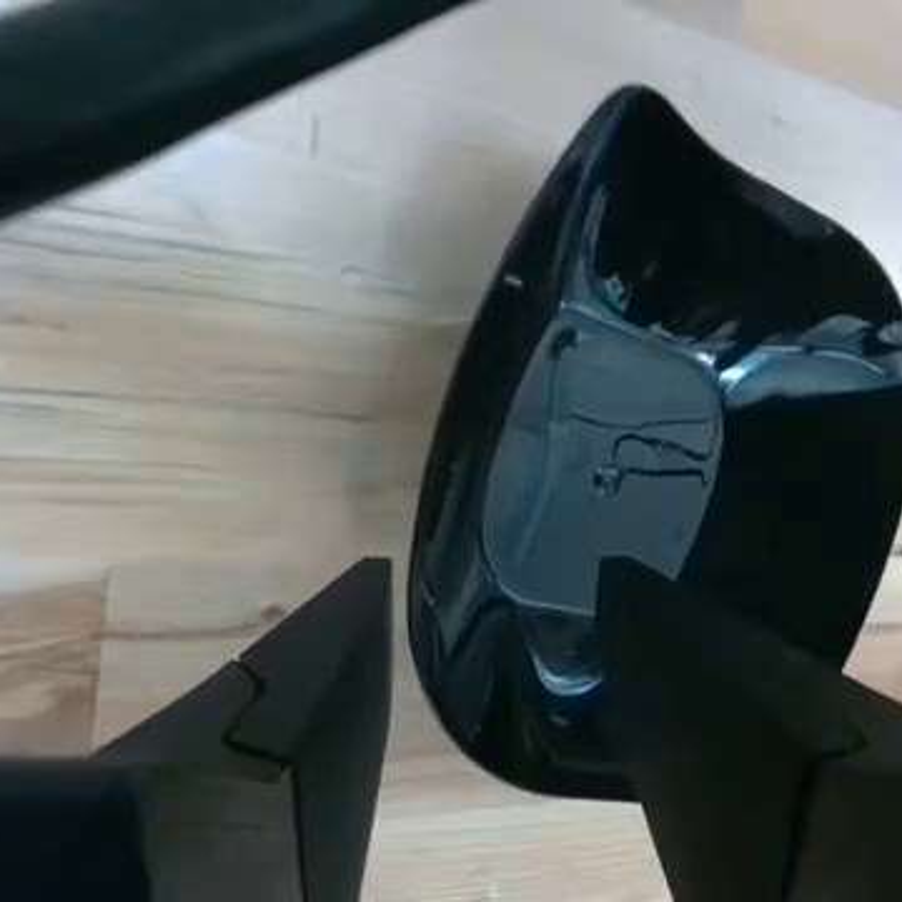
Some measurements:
Prompt: In the direction the gripper is pointing, how far off is the black teardrop mini plate at 672,429? In inches, please. Number only.
Response: 0.7

Prompt: Is the black teardrop mini plate at 672,429 on the gripper's right or left side?
Response: right

Prompt: To line the tool tip up with the black teardrop mini plate at 672,429, do you move up or down in the image?
Response: up

